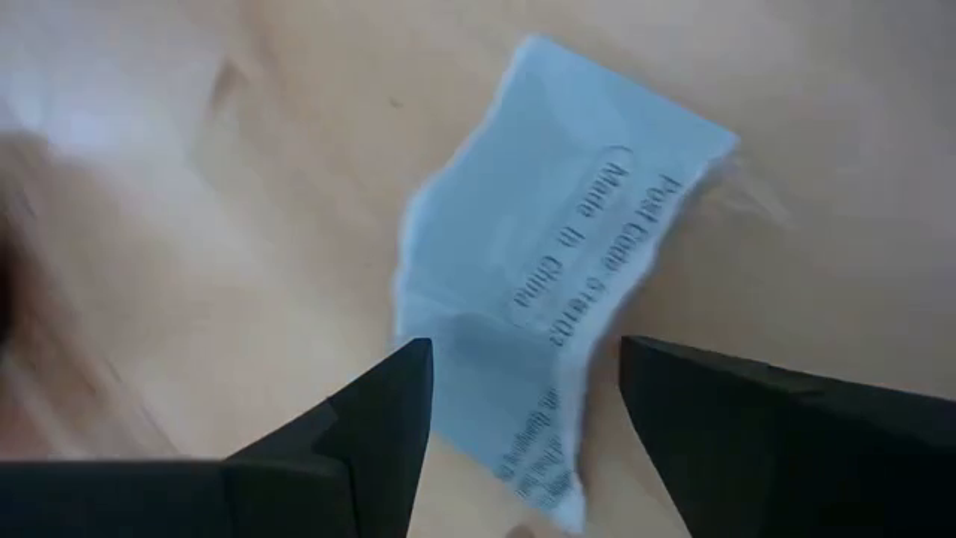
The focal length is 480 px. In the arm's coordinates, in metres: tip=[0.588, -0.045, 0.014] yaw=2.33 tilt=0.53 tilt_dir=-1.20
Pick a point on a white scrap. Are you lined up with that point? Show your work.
White scrap: at (556, 257)
Going straight down, the gripper lands at: (531, 349)
Error right in the image ≈ 0.005 m
Error up in the image ≈ 0.021 m
Image right, in the arm's axes = (cos(yaw), sin(yaw)) = (cos(2.33), sin(2.33)) = (-0.688, 0.725)
Image up, in the arm's axes = (-sin(yaw), cos(yaw)) = (-0.725, -0.688)
Move = error right × image right + error up × image up = 0.005 × (-0.688, 0.725) + 0.021 × (-0.725, -0.688) = (-0.019, -0.011) m
Goal = tip + move = (0.588, -0.045) + (-0.019, -0.011) = (0.569, -0.056) m
Distance to move = √((-0.019)² + (-0.011)²) = 0.022 m
Lined up (within 0.02 m)? 0.022 ≥ 0.02, so no
